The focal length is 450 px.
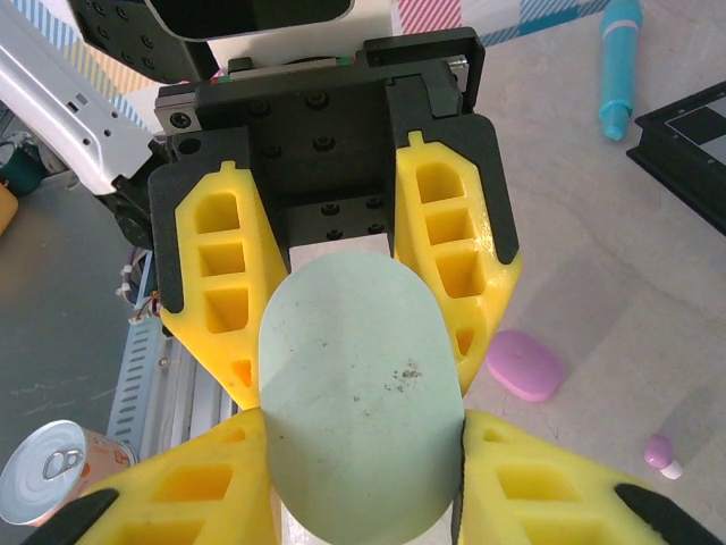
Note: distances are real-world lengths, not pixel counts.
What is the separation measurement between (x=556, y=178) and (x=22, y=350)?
0.630 meters

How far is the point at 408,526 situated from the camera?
0.081 meters

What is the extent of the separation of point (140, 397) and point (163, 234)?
392 millimetres

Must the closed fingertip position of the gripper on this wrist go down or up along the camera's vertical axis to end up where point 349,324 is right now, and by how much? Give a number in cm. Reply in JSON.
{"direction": "up", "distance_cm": 2.5}

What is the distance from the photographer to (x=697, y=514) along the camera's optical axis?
276mm

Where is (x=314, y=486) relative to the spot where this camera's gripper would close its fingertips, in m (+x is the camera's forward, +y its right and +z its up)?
(-0.010, -0.009, -0.004)

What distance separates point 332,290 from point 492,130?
5.9 centimetres

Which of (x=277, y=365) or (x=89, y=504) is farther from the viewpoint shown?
(x=277, y=365)

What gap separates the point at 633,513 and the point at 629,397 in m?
0.319

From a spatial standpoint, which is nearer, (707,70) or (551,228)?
(551,228)

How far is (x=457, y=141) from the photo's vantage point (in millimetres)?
112

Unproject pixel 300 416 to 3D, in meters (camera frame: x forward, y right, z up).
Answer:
(0.086, -0.011, -0.028)

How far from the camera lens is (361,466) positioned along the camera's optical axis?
8.2cm

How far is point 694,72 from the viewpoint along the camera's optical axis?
49.8cm

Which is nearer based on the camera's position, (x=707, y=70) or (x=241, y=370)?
(x=241, y=370)

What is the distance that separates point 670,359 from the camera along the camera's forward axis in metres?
0.332

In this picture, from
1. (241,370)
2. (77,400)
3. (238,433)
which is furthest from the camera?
(77,400)

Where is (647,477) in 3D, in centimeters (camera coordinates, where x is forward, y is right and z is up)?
(29.3, 19.2, -13.5)

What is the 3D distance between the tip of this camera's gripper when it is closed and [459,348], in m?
0.030

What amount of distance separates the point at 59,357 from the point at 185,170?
49.7 centimetres

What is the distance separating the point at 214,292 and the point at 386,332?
0.135 ft

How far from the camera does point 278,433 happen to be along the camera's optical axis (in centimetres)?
8.3

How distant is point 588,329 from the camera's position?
36.1 cm

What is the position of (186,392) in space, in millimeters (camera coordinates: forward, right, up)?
(425, -164, -113)

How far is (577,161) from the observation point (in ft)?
1.531

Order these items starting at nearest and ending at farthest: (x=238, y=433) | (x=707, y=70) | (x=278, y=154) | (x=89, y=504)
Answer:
(x=89, y=504) < (x=238, y=433) < (x=278, y=154) < (x=707, y=70)

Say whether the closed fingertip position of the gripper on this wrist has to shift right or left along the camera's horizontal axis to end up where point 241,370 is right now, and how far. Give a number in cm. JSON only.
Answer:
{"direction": "left", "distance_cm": 2.8}
